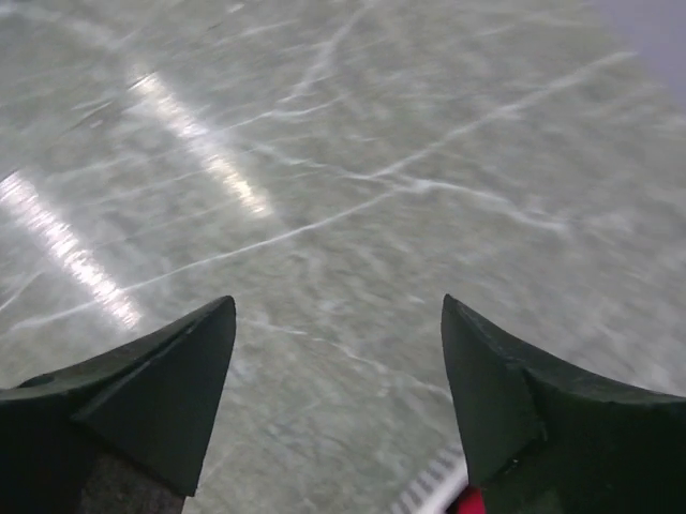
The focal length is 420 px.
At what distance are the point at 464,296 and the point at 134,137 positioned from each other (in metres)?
0.316

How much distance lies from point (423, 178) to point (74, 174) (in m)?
0.296

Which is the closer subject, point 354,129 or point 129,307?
point 129,307

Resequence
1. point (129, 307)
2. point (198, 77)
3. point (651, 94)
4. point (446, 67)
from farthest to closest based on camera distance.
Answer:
1. point (651, 94)
2. point (446, 67)
3. point (198, 77)
4. point (129, 307)

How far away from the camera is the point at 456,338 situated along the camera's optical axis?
12.8 centimetres

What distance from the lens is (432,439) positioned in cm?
36.1

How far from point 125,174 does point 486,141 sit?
32.1cm

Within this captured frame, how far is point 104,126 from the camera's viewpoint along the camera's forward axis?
34.8 centimetres

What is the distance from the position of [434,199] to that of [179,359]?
0.315 meters

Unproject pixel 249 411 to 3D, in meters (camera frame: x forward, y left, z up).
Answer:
(0.342, 0.083, -0.128)

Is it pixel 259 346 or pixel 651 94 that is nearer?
pixel 259 346

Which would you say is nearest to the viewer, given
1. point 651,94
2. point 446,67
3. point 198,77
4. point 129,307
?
point 129,307

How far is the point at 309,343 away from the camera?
355mm

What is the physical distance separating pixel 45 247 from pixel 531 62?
1.535 ft

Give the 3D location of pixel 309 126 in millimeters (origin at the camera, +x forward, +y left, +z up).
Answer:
(374, 37, 114)

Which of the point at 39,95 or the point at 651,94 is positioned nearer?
the point at 39,95

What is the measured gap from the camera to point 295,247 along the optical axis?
361 millimetres

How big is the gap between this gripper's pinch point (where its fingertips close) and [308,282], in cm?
21.3

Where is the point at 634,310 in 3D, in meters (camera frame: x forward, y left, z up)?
(0.403, -0.273, -0.053)

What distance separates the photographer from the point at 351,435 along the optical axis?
0.352 meters

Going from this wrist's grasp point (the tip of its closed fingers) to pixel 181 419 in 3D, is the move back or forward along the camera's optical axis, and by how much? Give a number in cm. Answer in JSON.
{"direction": "back", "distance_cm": 4.6}

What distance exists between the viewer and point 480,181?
39.3cm

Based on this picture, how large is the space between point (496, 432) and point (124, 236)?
335 mm

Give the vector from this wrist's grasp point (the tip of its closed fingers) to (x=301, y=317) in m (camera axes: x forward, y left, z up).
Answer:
(0.207, 0.036, -0.034)

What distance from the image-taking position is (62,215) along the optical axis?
0.337m

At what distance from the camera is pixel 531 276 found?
39.1 cm

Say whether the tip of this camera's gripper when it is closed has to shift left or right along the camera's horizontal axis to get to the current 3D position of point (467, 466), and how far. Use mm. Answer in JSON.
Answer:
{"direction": "right", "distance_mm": 37}
